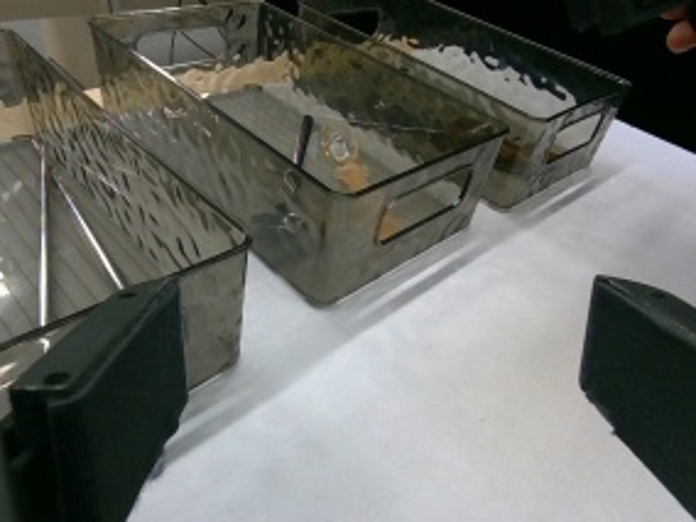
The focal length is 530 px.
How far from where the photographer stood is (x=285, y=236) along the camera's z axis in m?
0.288

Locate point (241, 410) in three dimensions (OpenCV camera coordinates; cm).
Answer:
(-4.8, 6.8, 23.9)

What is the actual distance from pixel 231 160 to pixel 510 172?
0.666 ft

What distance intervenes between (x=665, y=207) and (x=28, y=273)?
0.472m

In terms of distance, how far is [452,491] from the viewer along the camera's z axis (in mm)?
225

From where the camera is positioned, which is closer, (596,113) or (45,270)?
(45,270)

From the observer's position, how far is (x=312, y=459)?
22.6 cm

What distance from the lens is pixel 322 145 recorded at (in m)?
0.433

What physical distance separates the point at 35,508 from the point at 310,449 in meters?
0.177

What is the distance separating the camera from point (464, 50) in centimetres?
54.1

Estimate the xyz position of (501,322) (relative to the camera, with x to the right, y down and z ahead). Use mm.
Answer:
(89, 36, 311)

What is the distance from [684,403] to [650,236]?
0.389 meters

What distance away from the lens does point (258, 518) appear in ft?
0.669

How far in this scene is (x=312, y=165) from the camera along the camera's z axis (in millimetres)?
407

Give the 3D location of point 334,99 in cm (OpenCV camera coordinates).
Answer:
(-1.1, -13.4, 44.2)

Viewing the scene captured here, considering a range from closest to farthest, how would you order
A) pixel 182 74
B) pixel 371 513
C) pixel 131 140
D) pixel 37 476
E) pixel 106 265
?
pixel 37 476 → pixel 371 513 → pixel 131 140 → pixel 106 265 → pixel 182 74

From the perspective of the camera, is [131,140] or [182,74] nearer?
[131,140]

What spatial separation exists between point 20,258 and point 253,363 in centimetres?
14.3

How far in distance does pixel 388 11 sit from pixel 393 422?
0.461m

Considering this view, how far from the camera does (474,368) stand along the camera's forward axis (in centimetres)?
28.0

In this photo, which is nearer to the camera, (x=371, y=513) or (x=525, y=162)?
(x=371, y=513)

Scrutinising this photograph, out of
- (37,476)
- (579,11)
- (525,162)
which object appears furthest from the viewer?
(525,162)

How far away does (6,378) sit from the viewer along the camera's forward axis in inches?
6.34
